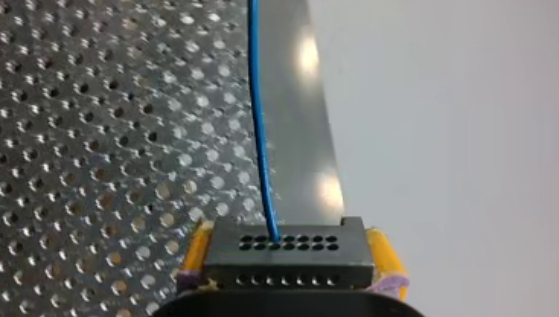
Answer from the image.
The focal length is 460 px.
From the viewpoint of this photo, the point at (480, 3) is 38.4 centimetres away.
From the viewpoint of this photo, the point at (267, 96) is 34.5 centimetres away.
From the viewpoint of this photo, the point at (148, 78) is 33.1 centimetres away.
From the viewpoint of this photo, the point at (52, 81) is 31.9 centimetres away.
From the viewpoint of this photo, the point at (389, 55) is 36.7 centimetres away.
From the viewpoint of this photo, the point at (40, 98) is 31.7 centimetres away.
